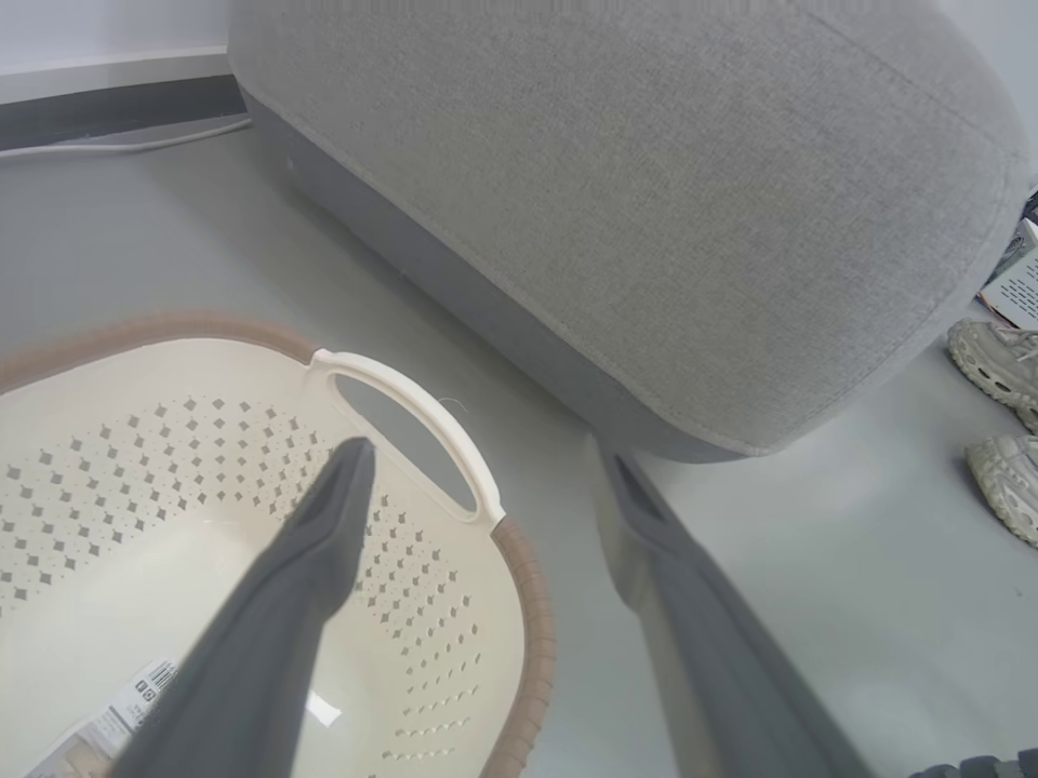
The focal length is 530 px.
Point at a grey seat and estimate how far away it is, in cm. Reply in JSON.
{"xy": [663, 196], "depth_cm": 28.9}
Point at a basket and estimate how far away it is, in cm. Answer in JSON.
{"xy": [12, 487], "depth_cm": 21.4}
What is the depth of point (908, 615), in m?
0.500
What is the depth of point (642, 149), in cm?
28.4
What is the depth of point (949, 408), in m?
0.794
